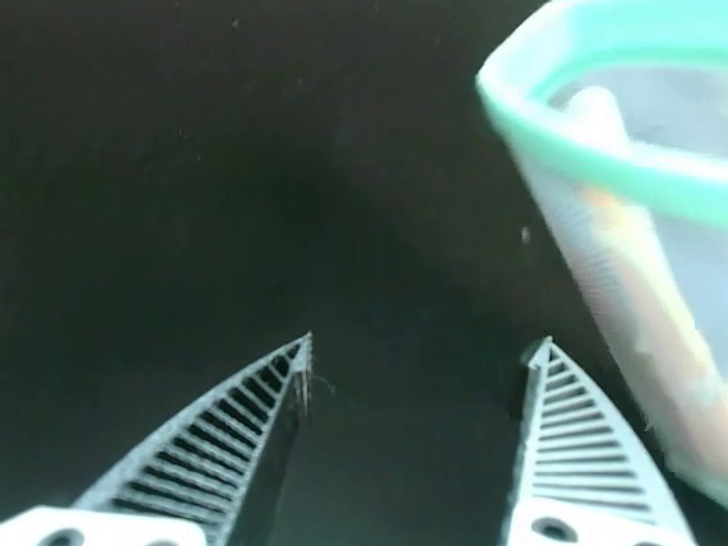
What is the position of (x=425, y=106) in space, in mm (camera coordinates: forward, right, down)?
(355, 38, -102)

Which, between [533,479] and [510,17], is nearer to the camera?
[533,479]

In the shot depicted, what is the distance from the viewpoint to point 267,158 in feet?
1.167

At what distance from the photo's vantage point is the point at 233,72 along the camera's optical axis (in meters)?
0.395

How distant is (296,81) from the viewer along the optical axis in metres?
0.382

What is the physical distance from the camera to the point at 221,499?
9.8 centimetres

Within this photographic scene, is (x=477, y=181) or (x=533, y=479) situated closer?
(x=533, y=479)

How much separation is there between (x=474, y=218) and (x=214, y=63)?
0.721 feet

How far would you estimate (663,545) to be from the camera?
75mm

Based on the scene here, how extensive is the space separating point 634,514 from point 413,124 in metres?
0.294

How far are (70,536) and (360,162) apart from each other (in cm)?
28.3

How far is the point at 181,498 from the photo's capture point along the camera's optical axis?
0.098 meters

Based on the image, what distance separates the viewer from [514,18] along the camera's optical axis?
1.238ft

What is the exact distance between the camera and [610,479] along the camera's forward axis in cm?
9.1

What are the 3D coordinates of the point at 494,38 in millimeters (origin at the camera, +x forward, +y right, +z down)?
(372, 84, -151)

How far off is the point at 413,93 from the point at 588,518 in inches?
12.53

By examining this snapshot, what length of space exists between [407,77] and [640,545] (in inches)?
13.14

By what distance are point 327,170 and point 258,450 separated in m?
0.255

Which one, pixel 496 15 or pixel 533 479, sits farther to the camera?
pixel 496 15

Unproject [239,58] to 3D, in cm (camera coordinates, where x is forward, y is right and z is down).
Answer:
(40.0, -8.6, -14.8)

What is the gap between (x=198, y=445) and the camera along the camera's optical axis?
4.28 inches
